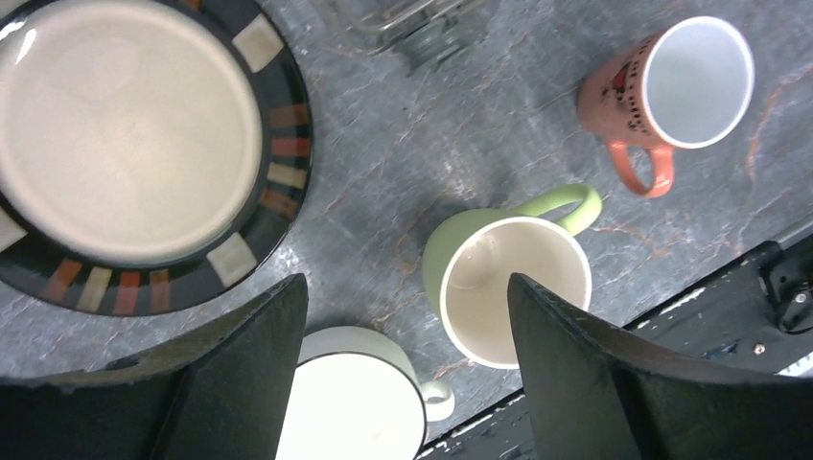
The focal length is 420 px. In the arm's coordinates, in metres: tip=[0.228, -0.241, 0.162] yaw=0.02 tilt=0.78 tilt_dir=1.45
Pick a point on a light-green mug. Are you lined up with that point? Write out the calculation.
Light-green mug: at (489, 243)
Going straight down, the gripper lands at: (380, 234)
Gap right in the image ≈ 0.081 m
Gap up in the image ≈ -0.010 m
Image right, in the arm's axes = (cos(yaw), sin(yaw)) = (cos(0.02), sin(0.02)) = (1.000, 0.020)
Image up, in the arm's axes = (-sin(yaw), cos(yaw)) = (-0.020, 1.000)
Move = gap right × image right + gap up × image up = 0.081 × (1.000, 0.020) + (-0.010) × (-0.020, 1.000) = (0.081, -0.008) m
Target = tip + move = (0.228, -0.241) + (0.081, -0.008) = (0.309, -0.249) m
Length of the move = √(0.081² + (-0.008)²) = 0.081 m
Lined up (within 0.02 m)? 0.081 ≥ 0.02, so no
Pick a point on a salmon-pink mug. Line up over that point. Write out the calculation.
Salmon-pink mug: at (664, 100)
Going straight down, the gripper lands at: (380, 234)
Gap right in the image ≈ 0.177 m
Gap up in the image ≈ 0.086 m
Image right, in the arm's axes = (cos(yaw), sin(yaw)) = (cos(0.02), sin(0.02)) = (1.000, 0.020)
Image up, in the arm's axes = (-sin(yaw), cos(yaw)) = (-0.020, 1.000)
Move = gap right × image right + gap up × image up = 0.177 × (1.000, 0.020) + 0.086 × (-0.020, 1.000) = (0.175, 0.090) m
Target = tip + move = (0.228, -0.241) + (0.175, 0.090) = (0.403, -0.151) m
Length of the move = √(0.175² + 0.090²) = 0.197 m
Lined up before moving (within 0.02 m)? 0.197 ≥ 0.02, so no
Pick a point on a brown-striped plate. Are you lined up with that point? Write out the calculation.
Brown-striped plate: at (97, 287)
Going straight down, the gripper lands at: (380, 234)
Gap right in the image ≈ -0.178 m
Gap up in the image ≈ -0.025 m
Image right, in the arm's axes = (cos(yaw), sin(yaw)) = (cos(0.02), sin(0.02)) = (1.000, 0.020)
Image up, in the arm's axes = (-sin(yaw), cos(yaw)) = (-0.020, 1.000)
Move = gap right × image right + gap up × image up = -0.178 × (1.000, 0.020) + (-0.025) × (-0.020, 1.000) = (-0.177, -0.029) m
Target = tip + move = (0.228, -0.241) + (-0.177, -0.029) = (0.051, -0.270) m
Length of the move = √((-0.177)² + (-0.029)²) = 0.179 m
Lined up (within 0.02 m)? 0.179 ≥ 0.02, so no
